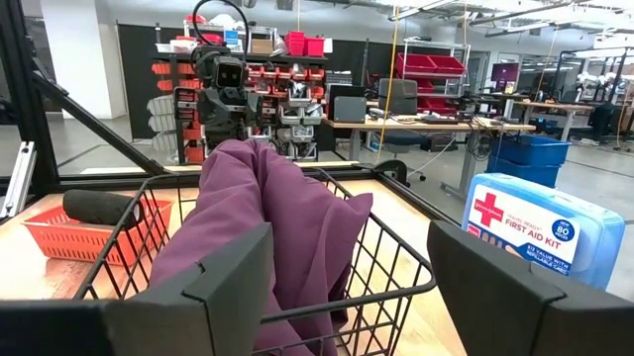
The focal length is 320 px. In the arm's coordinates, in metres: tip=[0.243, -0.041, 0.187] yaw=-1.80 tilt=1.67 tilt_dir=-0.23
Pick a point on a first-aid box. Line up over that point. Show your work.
First-aid box: pixel (551, 227)
Spot straight below the gripper: below the picture
Offset right in the picture ≈ 0.224 m
Offset up in the picture ≈ 0.194 m
Picture right, in the arm's axes = (cos(yaw), sin(yaw)) = (cos(-1.80), sin(-1.80)) = (-0.227, -0.974)
Picture up, in the arm's axes = (-sin(yaw), cos(yaw)) = (0.974, -0.227)
Move = offset right · picture right + offset up · picture up = 0.224 · (-0.227, -0.974) + 0.194 · (0.974, -0.227) = (0.138, -0.262) m
New position = tip + move = (0.243, -0.041) + (0.138, -0.262) = (0.381, -0.303) m
Distance to move = √(0.138² + (-0.262)²) = 0.296 m
Lined up before moving (within 0.02 m)? 0.296 ≥ 0.02, so no
